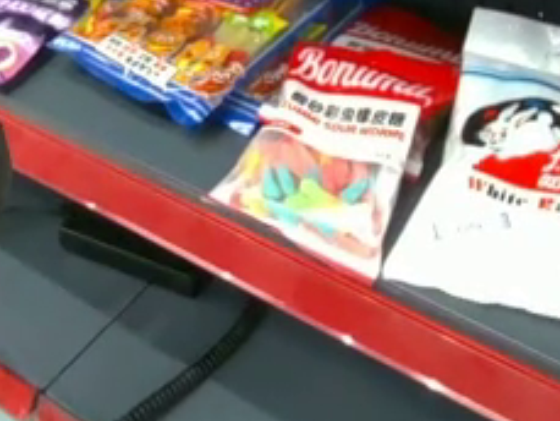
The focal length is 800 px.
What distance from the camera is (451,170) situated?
0.535 metres

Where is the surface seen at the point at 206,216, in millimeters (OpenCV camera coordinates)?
(-49, 5, 554)

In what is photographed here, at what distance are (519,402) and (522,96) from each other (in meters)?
0.206

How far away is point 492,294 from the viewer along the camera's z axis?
496mm

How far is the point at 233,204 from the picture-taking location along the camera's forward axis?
552 mm

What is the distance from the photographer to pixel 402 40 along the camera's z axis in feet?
2.202

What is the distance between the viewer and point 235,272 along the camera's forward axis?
0.561 m

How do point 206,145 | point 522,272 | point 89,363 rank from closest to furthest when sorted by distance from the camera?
point 522,272, point 206,145, point 89,363

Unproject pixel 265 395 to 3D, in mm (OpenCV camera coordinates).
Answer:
(-15, 208, 910)

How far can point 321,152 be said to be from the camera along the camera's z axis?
55.5cm

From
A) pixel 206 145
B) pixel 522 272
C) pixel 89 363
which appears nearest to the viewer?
pixel 522 272

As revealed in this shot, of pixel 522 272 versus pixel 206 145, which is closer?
pixel 522 272

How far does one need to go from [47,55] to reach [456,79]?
0.333 meters

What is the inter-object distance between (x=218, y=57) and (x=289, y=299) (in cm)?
20.1

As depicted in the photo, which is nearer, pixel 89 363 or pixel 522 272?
pixel 522 272

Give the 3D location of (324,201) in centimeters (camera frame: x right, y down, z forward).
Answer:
(3.0, -0.5, 53.9)

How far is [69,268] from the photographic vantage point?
3.354 feet

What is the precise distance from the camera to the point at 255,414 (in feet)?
2.936

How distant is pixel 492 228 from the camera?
509 mm

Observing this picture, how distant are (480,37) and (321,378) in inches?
18.66

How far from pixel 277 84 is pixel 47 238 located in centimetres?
53.8

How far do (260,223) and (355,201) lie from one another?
2.58 inches
